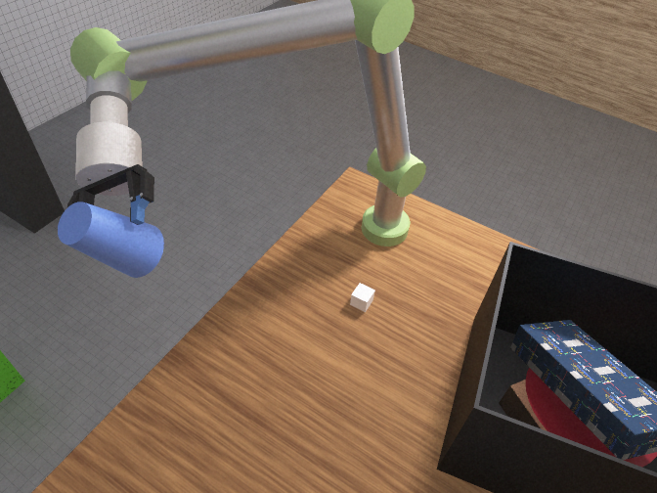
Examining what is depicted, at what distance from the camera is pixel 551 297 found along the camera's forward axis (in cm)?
86.9

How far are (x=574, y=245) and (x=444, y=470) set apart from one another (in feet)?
5.913

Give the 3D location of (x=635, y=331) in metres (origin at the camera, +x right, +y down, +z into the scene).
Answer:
(0.498, 0.138, 0.852)

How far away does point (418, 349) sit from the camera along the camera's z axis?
939mm

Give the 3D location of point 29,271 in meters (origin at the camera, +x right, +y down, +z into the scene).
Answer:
(-1.201, 0.100, 2.060)

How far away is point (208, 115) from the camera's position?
282.1cm

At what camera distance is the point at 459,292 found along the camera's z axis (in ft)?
3.377

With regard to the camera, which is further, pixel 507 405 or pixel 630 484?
pixel 507 405

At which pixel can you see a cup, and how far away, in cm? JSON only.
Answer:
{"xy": [111, 239], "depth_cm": 60.7}

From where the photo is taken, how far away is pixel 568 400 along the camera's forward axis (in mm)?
735

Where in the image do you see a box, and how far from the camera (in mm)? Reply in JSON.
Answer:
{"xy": [600, 389], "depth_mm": 707}

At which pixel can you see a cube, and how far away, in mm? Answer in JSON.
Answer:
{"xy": [362, 297], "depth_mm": 968}

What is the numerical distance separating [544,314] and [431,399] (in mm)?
245

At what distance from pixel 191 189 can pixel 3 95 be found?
32.93 inches

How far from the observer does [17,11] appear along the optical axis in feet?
7.685

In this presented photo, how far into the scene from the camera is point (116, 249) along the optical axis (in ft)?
2.026

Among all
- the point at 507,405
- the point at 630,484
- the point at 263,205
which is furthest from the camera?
the point at 263,205

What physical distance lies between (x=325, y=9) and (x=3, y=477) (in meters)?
1.647

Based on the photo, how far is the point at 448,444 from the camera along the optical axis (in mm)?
759
